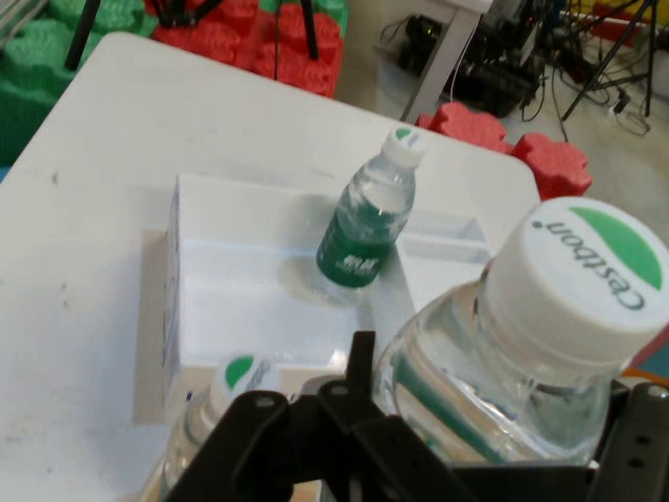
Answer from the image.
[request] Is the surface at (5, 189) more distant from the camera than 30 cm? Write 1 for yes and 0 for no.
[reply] 1
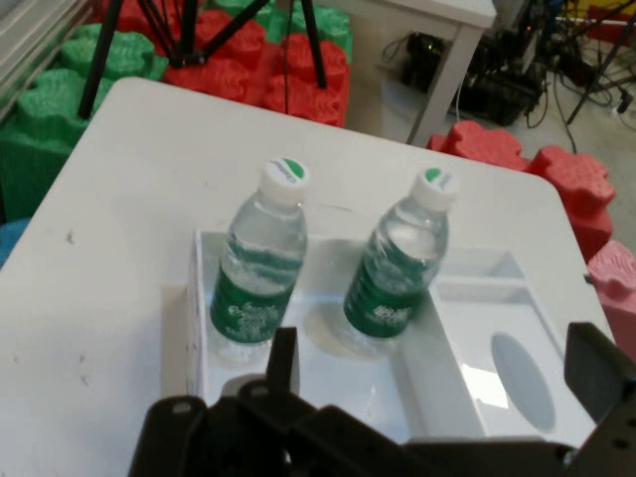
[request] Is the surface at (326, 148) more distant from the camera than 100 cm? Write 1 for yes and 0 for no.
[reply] 0
